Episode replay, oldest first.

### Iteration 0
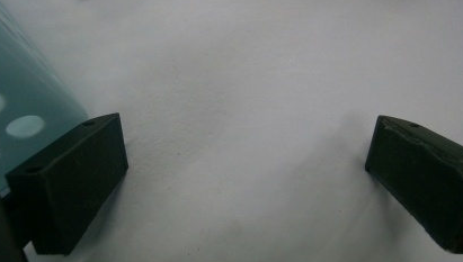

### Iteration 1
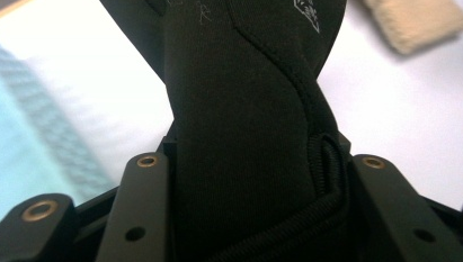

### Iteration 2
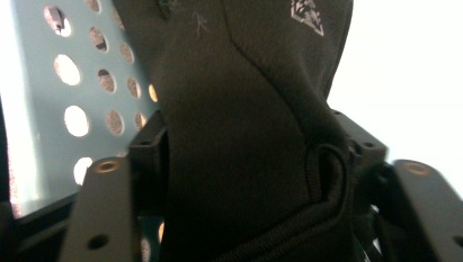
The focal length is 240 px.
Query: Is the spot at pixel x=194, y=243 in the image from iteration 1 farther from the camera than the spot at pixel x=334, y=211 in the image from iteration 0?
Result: no
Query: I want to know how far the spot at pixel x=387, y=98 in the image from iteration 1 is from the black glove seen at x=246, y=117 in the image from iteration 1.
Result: approx. 194 mm
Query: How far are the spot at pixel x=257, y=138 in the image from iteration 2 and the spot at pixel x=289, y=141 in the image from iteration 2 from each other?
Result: approx. 10 mm
